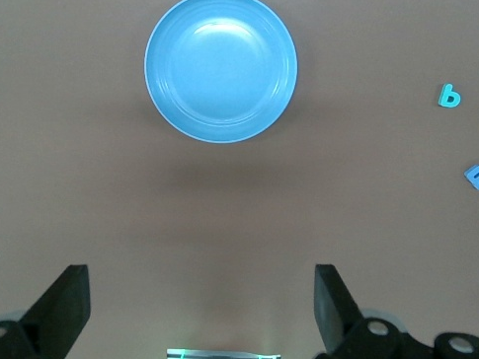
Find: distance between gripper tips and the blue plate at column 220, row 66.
It measures 377 millimetres.
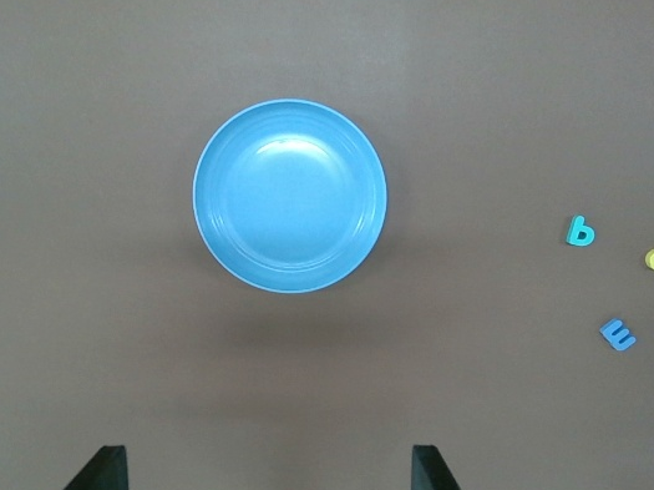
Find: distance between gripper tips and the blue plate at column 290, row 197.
It measures 374 millimetres.
